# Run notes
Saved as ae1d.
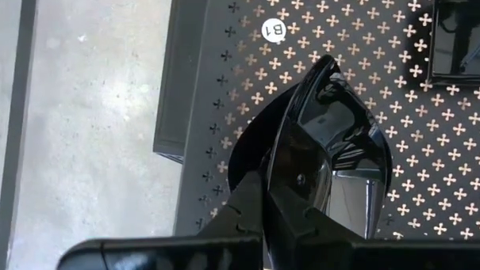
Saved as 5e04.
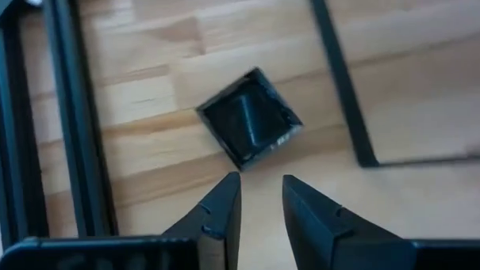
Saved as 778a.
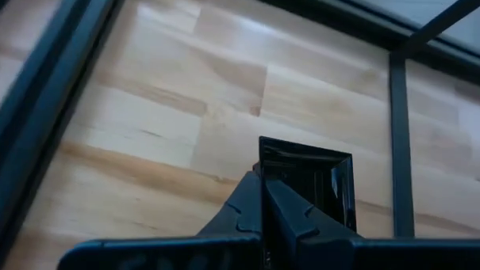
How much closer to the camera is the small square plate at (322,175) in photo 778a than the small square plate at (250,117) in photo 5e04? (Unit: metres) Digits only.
0.086

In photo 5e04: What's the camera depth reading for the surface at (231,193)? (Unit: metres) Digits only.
0.084

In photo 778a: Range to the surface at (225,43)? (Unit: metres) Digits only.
0.177

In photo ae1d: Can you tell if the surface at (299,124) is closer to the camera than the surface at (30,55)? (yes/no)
yes

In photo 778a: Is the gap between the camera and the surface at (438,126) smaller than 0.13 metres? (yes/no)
no

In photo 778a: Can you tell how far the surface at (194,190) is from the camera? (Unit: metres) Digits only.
0.141

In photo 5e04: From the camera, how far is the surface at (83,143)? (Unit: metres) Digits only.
0.199

